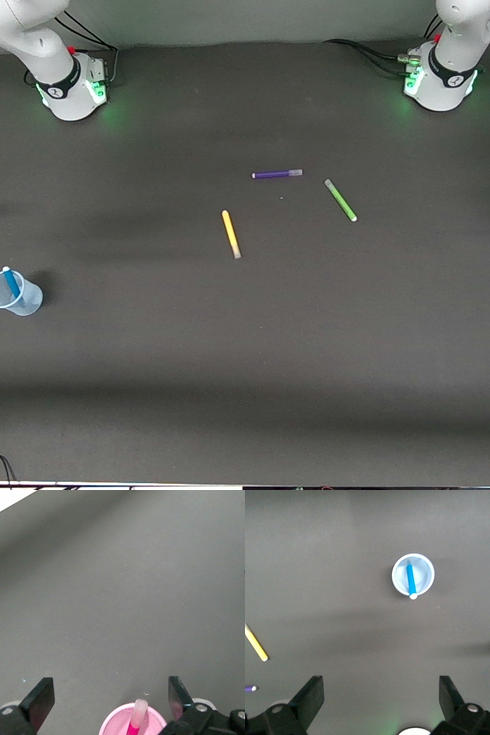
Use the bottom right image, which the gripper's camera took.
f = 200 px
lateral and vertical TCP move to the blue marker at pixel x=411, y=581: 60 millimeters to the right and 99 millimeters up
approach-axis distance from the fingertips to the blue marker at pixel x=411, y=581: 295 millimeters
